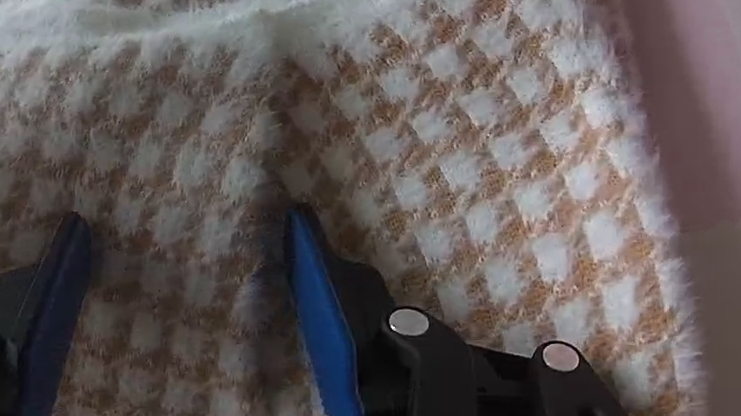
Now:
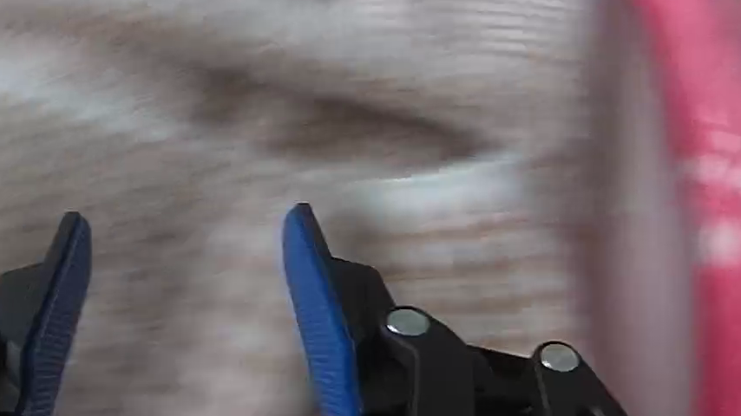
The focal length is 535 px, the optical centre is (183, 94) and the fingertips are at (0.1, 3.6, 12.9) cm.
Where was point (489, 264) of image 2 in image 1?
[505, 56]
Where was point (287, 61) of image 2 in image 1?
out of view
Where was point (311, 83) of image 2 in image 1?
out of view
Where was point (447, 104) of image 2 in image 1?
out of view
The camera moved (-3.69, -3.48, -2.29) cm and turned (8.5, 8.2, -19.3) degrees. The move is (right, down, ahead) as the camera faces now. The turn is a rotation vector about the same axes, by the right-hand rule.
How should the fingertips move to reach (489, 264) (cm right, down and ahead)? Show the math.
In image 1: (505, 56)
Lens distortion: too large to triangulate
Depth ~ 14.3 cm
Right of the camera ~ 9.7 cm
Down from the camera ~ 5.4 cm
From the fingertips = (right, down, depth) - fingertips = (9.7, 5.4, 14.3) - (0.1, 3.6, 12.9) = (9.6, 1.8, 1.4) cm
Between the fingers? no
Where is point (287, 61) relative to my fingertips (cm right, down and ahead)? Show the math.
In image 1: out of view, so can't triangulate
Depth ~ 19.7 cm
Right of the camera = (x - centre x) * depth / focal length = (287 - 183) * 19.7 / 535 = 3.8 cm
Down from the camera = (y - centre y) * depth / focal length = (61 - 94) * 19.7 / 535 = -1.2 cm
From the fingertips = (right, down, depth) - fingertips = (3.8, -1.2, 19.7) - (0.1, 3.6, 12.9) = (3.7, -4.8, 6.8) cm
Between the fingers? no
